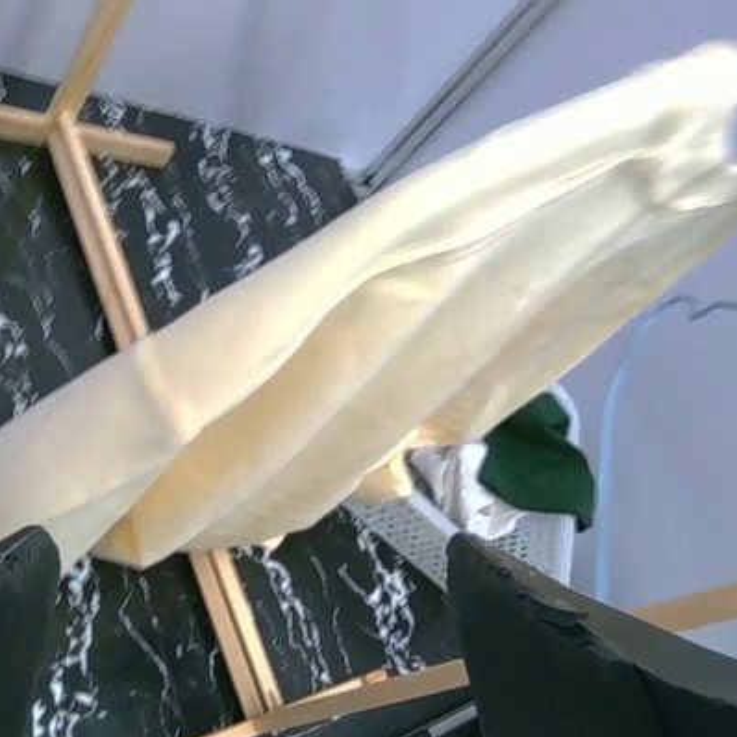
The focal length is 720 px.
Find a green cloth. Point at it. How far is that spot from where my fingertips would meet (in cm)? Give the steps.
Where the fingertips would meet: at (256, 544), depth ≈ 14.9 cm
Green cloth: at (536, 471), depth ≈ 77.4 cm
Forward = object depth − fingertip depth = 77.4 − 14.9 = 62.5 cm
Right of the fingertips ≈ 29.2 cm
Down from the fingertips ≈ 0.2 cm
Distance = √(forward² + right² + down²) = √(62.5² + 29.2² + 0.2²) = 69.0 cm
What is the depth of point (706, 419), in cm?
80.9
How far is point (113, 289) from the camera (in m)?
0.651
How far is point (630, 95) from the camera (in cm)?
20.8
